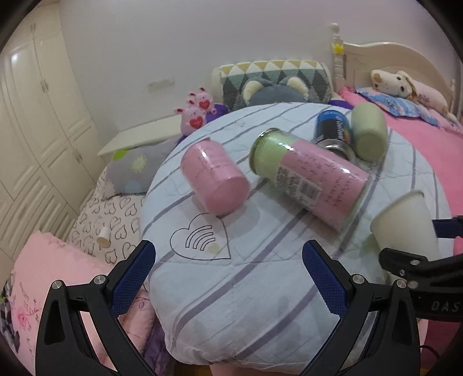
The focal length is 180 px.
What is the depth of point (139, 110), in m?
1.305
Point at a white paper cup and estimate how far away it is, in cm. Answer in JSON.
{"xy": [103, 238], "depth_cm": 71.6}
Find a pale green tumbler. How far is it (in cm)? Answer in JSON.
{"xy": [369, 127], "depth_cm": 19.0}
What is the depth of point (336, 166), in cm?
13.9
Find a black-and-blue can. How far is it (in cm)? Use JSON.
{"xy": [333, 135], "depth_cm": 18.4}
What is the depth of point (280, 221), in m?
0.182
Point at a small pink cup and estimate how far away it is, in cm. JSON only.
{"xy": [217, 180], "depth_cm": 17.1}
